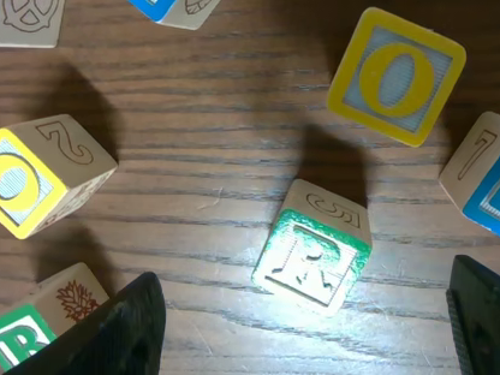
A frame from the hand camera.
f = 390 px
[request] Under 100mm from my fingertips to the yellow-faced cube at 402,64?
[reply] Yes
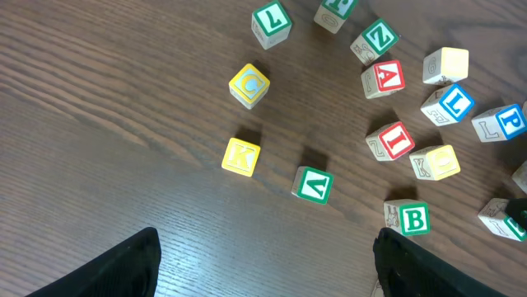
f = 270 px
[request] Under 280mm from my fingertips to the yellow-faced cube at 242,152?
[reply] Yes
